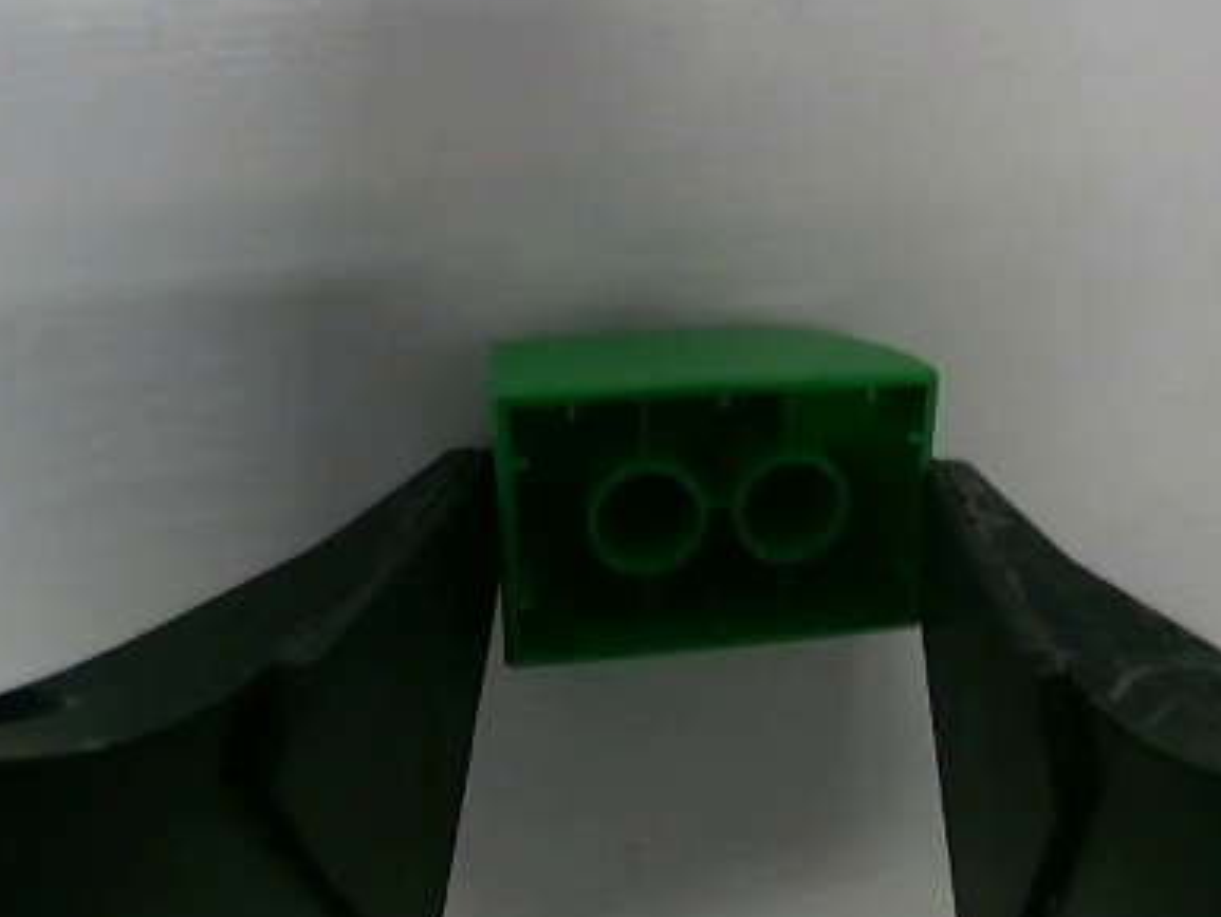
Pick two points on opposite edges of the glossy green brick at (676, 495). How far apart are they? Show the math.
Actual span ~ 4.6 cm
Edge pixels: (498, 503), (919, 485)
Span in the image = sqrt((919 - 498)**2 + (503 - 485)**2) = 421 px
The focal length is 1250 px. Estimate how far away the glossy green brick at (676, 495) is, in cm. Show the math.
Distance = focal length * actual span / span in the image = 1250 * 4.6 / 421 = 13.7 cm
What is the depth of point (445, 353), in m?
0.14
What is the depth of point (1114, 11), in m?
0.15
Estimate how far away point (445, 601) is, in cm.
12.0
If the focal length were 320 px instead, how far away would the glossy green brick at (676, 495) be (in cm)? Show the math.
Distance = focal length * actual span / span in the image = 320 * 4.6 / 421 = 3.5 cm
